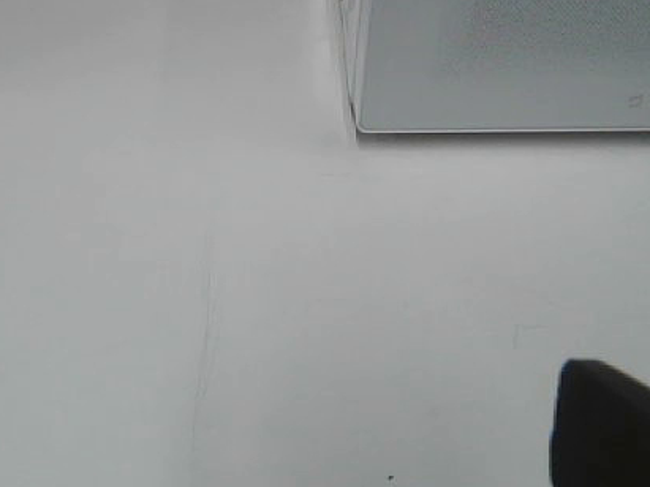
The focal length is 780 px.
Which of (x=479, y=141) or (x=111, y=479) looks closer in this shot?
(x=111, y=479)

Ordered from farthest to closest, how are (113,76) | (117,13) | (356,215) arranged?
(117,13)
(113,76)
(356,215)

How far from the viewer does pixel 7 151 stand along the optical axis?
1.769 feet

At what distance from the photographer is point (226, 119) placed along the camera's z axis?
0.569m

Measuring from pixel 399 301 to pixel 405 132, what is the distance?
134mm

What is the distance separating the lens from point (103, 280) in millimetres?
467

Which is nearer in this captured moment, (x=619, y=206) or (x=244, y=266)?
(x=244, y=266)

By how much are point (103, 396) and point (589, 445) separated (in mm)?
344

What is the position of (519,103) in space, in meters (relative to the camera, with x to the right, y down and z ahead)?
(0.127, -0.092, 0.528)

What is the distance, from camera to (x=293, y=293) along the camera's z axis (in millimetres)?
466

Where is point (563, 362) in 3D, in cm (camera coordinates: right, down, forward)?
(12.9, 6.5, 44.3)

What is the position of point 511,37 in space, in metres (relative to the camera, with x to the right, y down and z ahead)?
(0.113, -0.126, 0.489)

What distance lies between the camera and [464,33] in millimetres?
484

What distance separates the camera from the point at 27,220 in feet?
1.630

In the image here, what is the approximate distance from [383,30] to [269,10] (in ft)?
0.711

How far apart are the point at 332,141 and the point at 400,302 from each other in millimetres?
146

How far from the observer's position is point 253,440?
0.402 m

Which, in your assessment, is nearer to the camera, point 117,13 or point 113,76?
point 113,76

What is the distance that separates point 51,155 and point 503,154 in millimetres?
316

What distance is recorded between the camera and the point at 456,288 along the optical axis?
1.554ft

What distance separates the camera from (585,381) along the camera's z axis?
0.375 ft

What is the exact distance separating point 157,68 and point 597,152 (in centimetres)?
32.9

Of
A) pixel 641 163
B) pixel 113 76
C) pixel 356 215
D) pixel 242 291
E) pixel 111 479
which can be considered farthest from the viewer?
pixel 113 76
